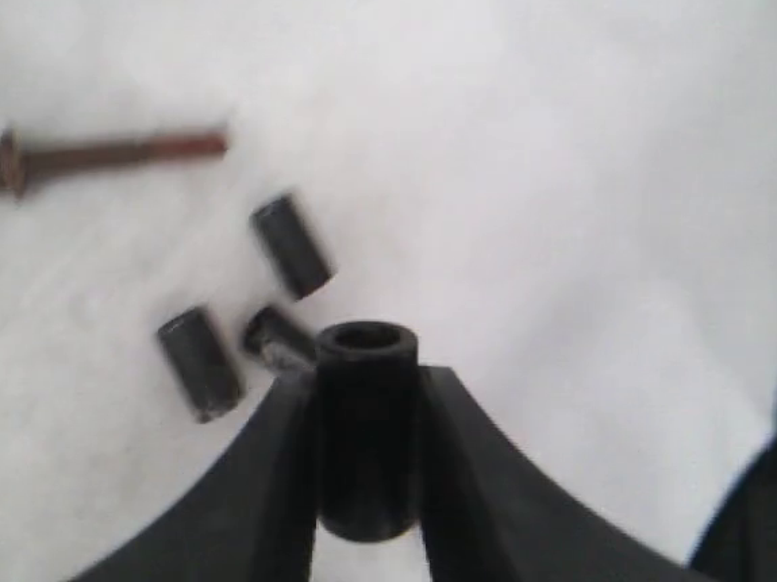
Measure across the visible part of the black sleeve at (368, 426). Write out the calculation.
Real span ≈ 3.4 cm
Opposite edges: (368, 322), (368, 542)
Span in pixels = 542 - 322 = 220 px
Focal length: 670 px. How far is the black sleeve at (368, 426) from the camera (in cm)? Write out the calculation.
Depth = focal length × real span / span in pixels = 670 × 3.4 / 220 = 10.4 cm
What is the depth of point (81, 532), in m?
0.18
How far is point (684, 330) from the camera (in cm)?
26.8
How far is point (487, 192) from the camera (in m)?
0.22
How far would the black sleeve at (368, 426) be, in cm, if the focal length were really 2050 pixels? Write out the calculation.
Depth = focal length × real span / span in pixels = 2050 × 3.4 / 220 = 31.7 cm
